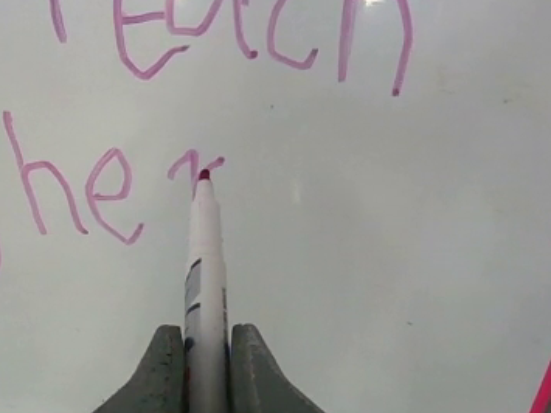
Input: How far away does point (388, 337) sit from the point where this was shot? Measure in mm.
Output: 291 millimeters
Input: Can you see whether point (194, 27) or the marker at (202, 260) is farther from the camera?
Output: point (194, 27)
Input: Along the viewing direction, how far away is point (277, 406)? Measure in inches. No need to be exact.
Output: 4 inches
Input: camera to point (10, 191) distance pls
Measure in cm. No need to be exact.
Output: 26 centimeters
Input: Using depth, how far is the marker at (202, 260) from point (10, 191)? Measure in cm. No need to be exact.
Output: 14 centimeters
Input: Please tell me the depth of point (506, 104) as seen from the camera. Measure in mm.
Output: 238 millimeters
